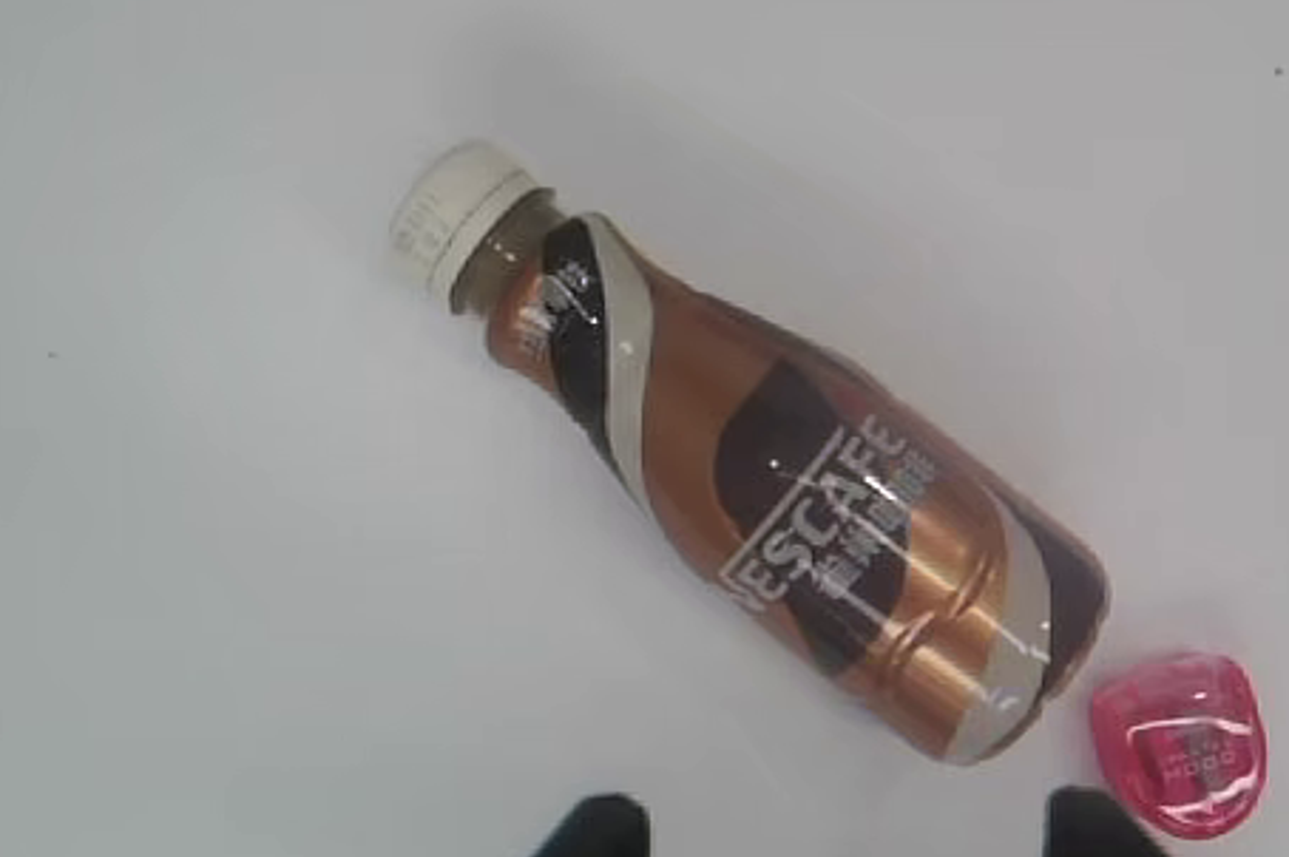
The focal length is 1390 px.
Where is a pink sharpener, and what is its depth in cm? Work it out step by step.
Pixel: (1179, 736)
Edges: (1159, 657), (1204, 839)
Apparent size = sqrt((1204 - 1159)^2 + (839 - 657)^2) = 187 px
Physical size: about 4.3 cm
Distance = focal length * physical size / apparent size = 1390 * 4.3 / 187 = 32.0 cm
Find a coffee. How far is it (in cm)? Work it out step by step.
Pixel: (765, 492)
Edges: (417, 185), (1058, 693)
Apparent size = sqrt((1058 - 417)^2 + (693 - 185)^2) = 818 px
Physical size: about 16.5 cm
Distance = focal length * physical size / apparent size = 1390 * 16.5 / 818 = 28.0 cm
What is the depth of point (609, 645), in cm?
32.7
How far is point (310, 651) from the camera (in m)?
0.320
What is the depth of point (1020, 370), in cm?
33.7
